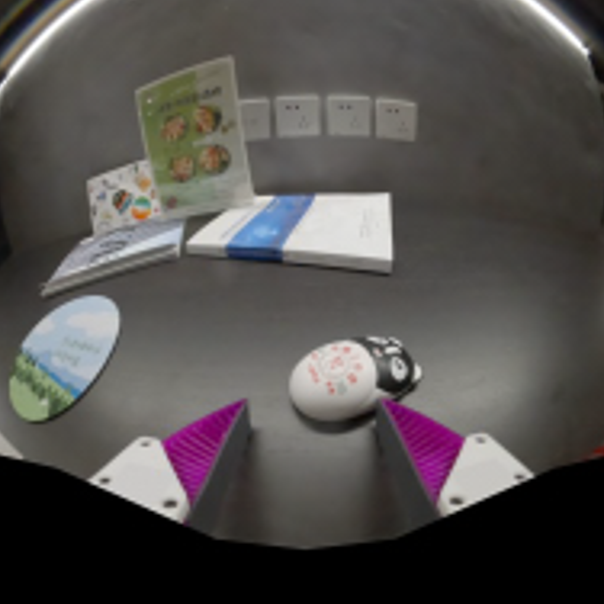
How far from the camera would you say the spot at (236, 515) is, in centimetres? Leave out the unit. 13.5
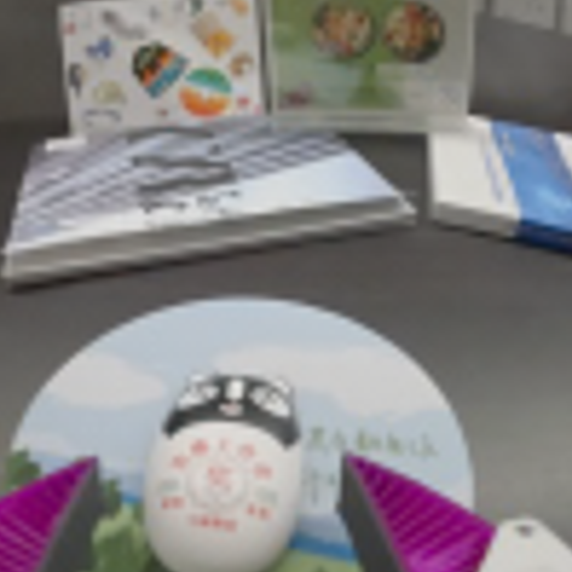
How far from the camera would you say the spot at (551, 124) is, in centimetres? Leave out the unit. 57.0
